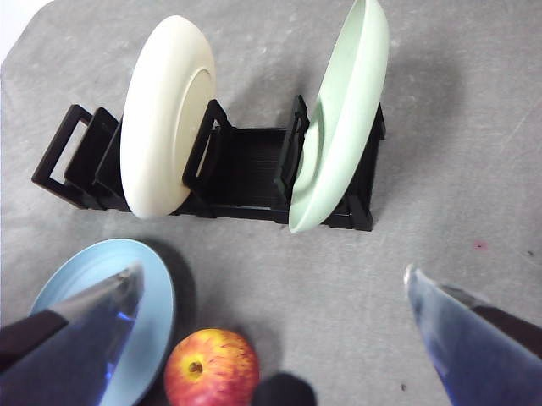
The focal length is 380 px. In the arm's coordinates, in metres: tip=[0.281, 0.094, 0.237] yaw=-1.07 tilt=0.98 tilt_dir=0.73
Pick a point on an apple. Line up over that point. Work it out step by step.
Apple: at (212, 367)
Going straight down, the gripper lands at: (364, 375)
Error right in the picture: about -0.107 m
Error up in the picture: about 0.002 m
Picture right, in the arm's axes = (cos(yaw), sin(yaw)) = (cos(-1.07), sin(-1.07)) = (0.480, -0.877)
Picture up, in the arm's axes = (-sin(yaw), cos(yaw)) = (0.877, 0.480)
Move = error right * picture right + error up * picture up = -0.107 * (0.480, -0.877) + 0.002 * (0.877, 0.480) = (-0.050, 0.095) m
New position = tip + move = (0.281, 0.094) + (-0.050, 0.095) = (0.231, 0.189) m
Length of the move = sqrt((-0.050)^2 + 0.095^2) = 0.107 m
Already lined up (within 0.02 m)? 0.107 >= 0.02, so no
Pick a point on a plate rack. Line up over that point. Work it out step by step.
Plate rack: at (242, 169)
Going straight down, the gripper lands at: (364, 375)
Error right in the picture: about -0.115 m
Error up in the picture: about 0.228 m
Picture right, in the arm's axes = (cos(yaw), sin(yaw)) = (cos(-1.07), sin(-1.07)) = (0.480, -0.877)
Picture up, in the arm's axes = (-sin(yaw), cos(yaw)) = (0.877, 0.480)
Move = error right * picture right + error up * picture up = -0.115 * (0.480, -0.877) + 0.228 * (0.877, 0.480) = (0.145, 0.210) m
New position = tip + move = (0.281, 0.094) + (0.145, 0.210) = (0.426, 0.304) m
Length of the move = sqrt(0.145^2 + 0.210^2) = 0.255 m
Already lined up (within 0.02 m)? 0.255 >= 0.02, so no
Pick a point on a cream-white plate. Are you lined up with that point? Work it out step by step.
Cream-white plate: at (166, 119)
Going straight down, the gripper lands at: (364, 375)
Error right in the picture: about -0.117 m
Error up in the picture: about 0.172 m
Picture right, in the arm's axes = (cos(yaw), sin(yaw)) = (cos(-1.07), sin(-1.07)) = (0.480, -0.877)
Picture up, in the arm's axes = (-sin(yaw), cos(yaw)) = (0.877, 0.480)
Move = error right * picture right + error up * picture up = -0.117 * (0.480, -0.877) + 0.172 * (0.877, 0.480) = (0.095, 0.185) m
New position = tip + move = (0.281, 0.094) + (0.095, 0.185) = (0.376, 0.279) m
Length of the move = sqrt(0.095^2 + 0.185^2) = 0.208 m
Lined up (within 0.02 m)? 0.208 >= 0.02, so no
